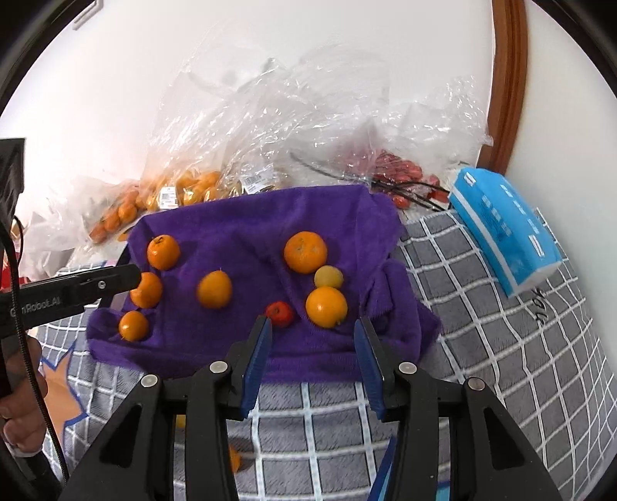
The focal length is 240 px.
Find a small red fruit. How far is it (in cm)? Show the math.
Location: (279, 312)
Opposite edges: (272, 303), (288, 325)
Span in the image = sqrt((288 - 272)^2 + (325 - 303)^2) = 27 px
Actual span ≈ 2.3 cm
Depth = focal length * actual span / span in the image = 240 * 2.3 / 27 = 20.4 cm
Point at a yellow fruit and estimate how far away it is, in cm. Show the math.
Location: (328, 275)
Opposite edges: (315, 275), (343, 277)
Span in the image = sqrt((343 - 315)^2 + (277 - 275)^2) = 28 px
Actual span ≈ 2.6 cm
Depth = focal length * actual span / span in the image = 240 * 2.6 / 28 = 22.3 cm
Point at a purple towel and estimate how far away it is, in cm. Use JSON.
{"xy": [241, 235], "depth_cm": 27.8}
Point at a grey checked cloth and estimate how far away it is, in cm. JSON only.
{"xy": [307, 442], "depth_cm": 14.1}
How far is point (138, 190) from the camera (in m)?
0.362
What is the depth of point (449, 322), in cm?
18.9
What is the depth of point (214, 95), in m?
0.262
